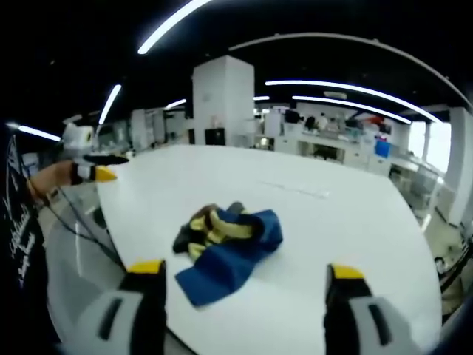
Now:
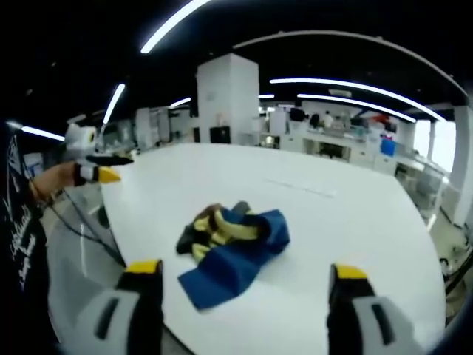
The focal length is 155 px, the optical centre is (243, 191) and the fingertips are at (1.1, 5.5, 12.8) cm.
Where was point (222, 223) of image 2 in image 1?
[217, 222]
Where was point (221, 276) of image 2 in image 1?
[217, 274]
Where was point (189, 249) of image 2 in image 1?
[185, 248]
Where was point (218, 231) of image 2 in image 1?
[213, 230]
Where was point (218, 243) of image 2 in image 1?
[213, 242]
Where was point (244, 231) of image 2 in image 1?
[239, 230]
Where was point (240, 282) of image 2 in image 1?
[236, 280]
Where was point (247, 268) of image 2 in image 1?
[242, 265]
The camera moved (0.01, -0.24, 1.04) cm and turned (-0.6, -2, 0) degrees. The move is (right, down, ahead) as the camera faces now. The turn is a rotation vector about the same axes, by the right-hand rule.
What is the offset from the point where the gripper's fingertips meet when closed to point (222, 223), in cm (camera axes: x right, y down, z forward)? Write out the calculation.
Match in image 1: (217, 222)
Lens distortion: small
With the camera's turn undone = (217, 222) rotated by (0.6, 2, 0) degrees = (223, 220)
Disparity in y = 220 - 223 = -3 px, too small to triangulate
Depth ≈ 27.5 cm
Right of the camera = (x - centre x) * depth / focal length = (222 - 243) * 27.5 / 155 = -3.7 cm
Down from the camera = (y - centre y) * depth / focal length = (223 - 191) * 27.5 / 155 = 5.7 cm
From the fingertips = (right, down, depth) - fingertips = (-3.7, 5.7, 27.5) - (1.1, 5.5, 12.8) = (-4.8, 0.2, 14.7) cm
Would the fingertips close on that exact spot? no
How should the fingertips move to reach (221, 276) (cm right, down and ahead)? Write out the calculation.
Match in image 1: (217, 274)
Lens distortion: too large to triangulate
Depth ≈ 24.0 cm
Right of the camera ≈ -3.8 cm
Down from the camera ≈ 14.7 cm
From the fingertips = (right, down, depth) - fingertips = (-3.8, 14.7, 24.0) - (1.1, 5.5, 12.8) = (-4.9, 9.2, 11.2) cm
Would the fingertips close on that exact spot? no
